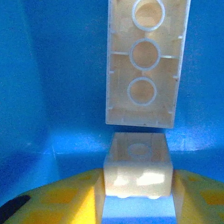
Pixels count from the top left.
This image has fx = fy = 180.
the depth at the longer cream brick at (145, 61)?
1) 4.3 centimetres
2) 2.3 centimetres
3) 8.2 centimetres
3) 8.2 centimetres
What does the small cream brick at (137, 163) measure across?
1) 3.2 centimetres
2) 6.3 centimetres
1) 3.2 centimetres
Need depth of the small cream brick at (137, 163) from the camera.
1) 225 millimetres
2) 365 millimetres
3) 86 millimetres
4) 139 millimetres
3) 86 millimetres
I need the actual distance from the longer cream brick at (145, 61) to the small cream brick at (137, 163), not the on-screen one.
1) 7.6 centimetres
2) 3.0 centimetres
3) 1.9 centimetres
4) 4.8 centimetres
4) 4.8 centimetres
